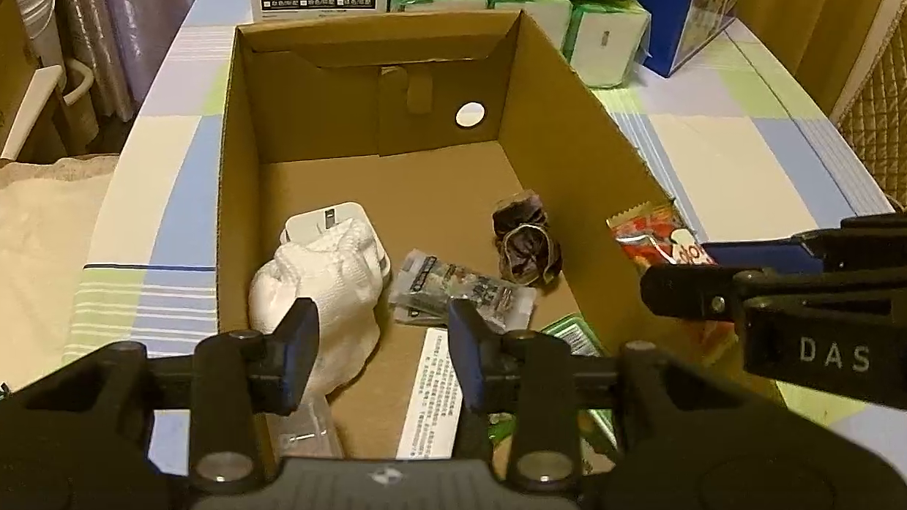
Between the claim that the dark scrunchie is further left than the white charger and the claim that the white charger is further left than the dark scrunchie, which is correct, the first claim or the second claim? the second claim
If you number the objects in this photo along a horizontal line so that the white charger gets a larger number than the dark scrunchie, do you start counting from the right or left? right
